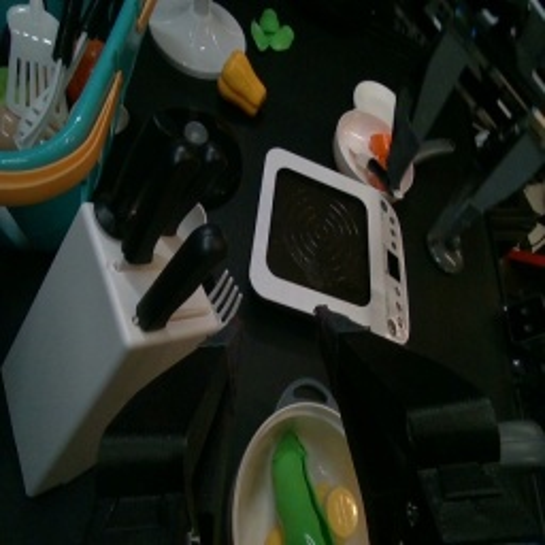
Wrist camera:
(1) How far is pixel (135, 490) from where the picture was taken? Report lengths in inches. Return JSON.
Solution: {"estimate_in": 2.7}
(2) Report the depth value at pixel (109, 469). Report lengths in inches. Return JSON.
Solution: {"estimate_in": 2.7}
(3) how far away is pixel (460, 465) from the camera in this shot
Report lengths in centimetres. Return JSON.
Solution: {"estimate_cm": 7.1}
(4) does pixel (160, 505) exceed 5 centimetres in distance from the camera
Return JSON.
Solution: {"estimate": true}
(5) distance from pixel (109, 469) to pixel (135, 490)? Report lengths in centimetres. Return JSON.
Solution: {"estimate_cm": 0.6}
